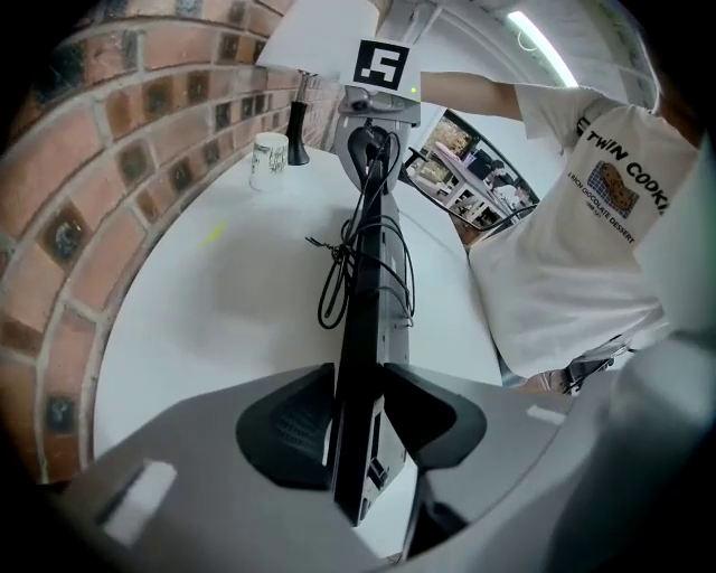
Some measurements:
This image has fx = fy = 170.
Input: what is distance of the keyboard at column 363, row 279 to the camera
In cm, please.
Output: Around 12.3 centimeters.
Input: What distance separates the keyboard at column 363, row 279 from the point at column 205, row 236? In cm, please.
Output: Around 22.7 centimeters.
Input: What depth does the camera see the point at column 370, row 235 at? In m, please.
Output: Around 0.140 meters.
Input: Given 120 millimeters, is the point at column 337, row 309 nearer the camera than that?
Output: No.
